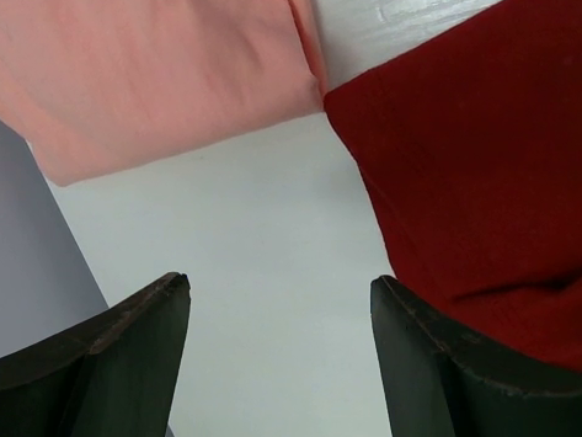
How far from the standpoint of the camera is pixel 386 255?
21.0 centimetres

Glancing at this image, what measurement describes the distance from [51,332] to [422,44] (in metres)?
0.345

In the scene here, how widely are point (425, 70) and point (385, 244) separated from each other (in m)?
0.076

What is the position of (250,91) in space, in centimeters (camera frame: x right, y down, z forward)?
(-1.5, -4.8, 18.3)

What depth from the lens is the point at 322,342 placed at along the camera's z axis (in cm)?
26.7

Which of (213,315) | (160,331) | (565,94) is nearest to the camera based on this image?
(160,331)

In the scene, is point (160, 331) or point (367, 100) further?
point (367, 100)

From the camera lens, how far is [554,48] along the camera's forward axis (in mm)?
144

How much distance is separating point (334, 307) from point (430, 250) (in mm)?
75

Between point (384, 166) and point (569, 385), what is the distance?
0.128 m

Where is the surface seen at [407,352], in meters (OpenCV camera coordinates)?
(0.025, 0.029, 0.104)

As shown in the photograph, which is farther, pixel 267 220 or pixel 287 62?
pixel 267 220

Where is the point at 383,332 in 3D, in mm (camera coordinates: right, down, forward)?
(25, 31, 131)

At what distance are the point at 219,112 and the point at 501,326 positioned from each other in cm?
14.0

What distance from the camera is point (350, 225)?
0.223 metres

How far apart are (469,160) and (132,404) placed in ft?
0.434

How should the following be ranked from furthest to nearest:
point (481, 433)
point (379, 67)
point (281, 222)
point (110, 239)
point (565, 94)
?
point (110, 239)
point (281, 222)
point (379, 67)
point (565, 94)
point (481, 433)

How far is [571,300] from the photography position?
169mm

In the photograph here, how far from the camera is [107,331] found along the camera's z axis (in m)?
0.096

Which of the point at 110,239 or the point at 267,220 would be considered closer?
the point at 267,220

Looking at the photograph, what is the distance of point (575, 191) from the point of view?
0.515 feet

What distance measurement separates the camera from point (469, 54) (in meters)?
0.155

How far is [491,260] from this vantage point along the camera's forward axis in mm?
180
